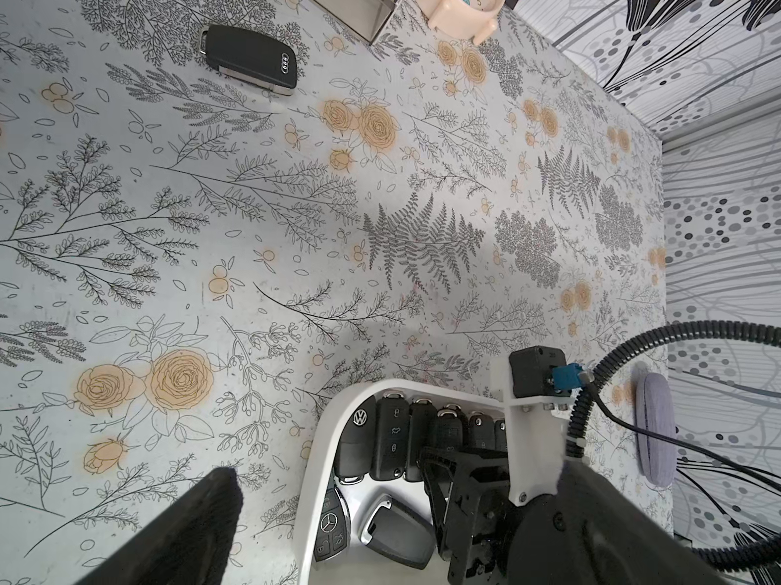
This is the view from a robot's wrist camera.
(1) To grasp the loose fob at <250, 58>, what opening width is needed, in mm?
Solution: 37 mm.
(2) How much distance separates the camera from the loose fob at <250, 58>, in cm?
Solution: 25.5 cm.
